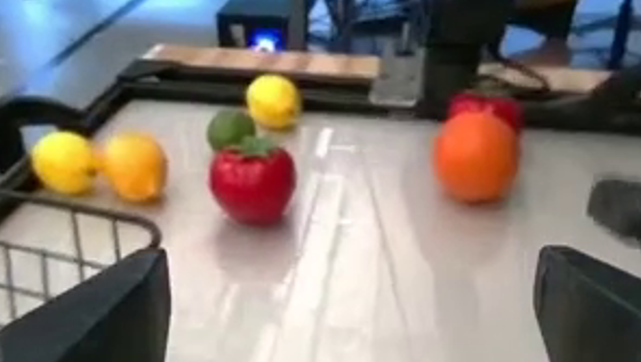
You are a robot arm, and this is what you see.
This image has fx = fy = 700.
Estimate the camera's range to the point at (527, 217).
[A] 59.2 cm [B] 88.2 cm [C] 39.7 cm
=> [A]
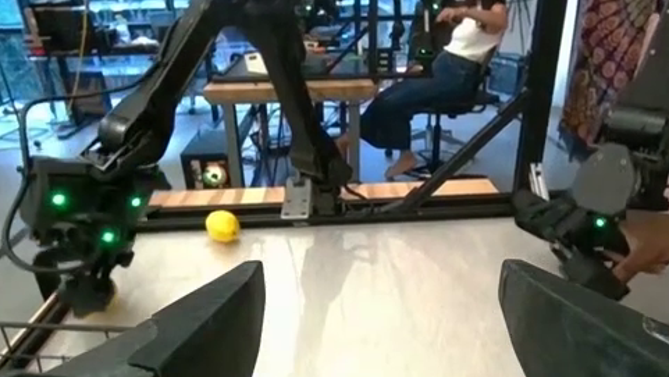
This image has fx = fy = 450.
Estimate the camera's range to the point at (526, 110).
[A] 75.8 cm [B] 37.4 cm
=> [A]
